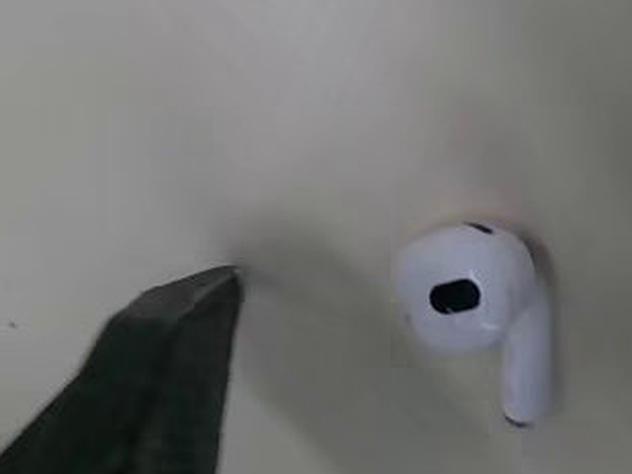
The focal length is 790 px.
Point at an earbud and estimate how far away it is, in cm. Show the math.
Position in the image: (469, 287)
Opposite edges: (438, 350), (548, 295)
Span in the image = sqrt((548 - 438)^2 + (350 - 295)^2) = 123 px
True span: about 1.6 cm
Distance = focal length * true span / span in the image = 790 * 1.6 / 123 = 10.3 cm
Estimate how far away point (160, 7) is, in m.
0.093
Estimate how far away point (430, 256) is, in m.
0.099
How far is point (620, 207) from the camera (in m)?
0.097
